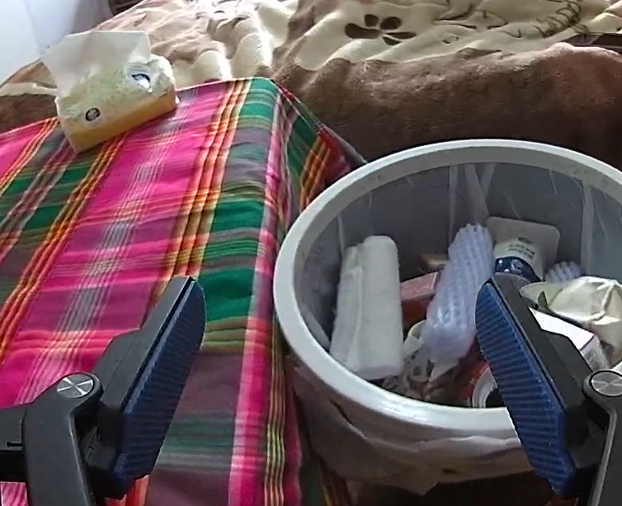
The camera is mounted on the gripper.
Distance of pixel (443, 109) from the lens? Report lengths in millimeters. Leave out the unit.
603
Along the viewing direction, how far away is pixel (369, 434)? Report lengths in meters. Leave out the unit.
0.209
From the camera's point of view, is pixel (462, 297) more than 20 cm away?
Yes.
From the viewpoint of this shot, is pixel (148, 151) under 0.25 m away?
No.
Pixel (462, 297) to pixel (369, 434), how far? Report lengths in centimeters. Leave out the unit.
11.5
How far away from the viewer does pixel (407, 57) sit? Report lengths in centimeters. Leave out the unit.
72.6
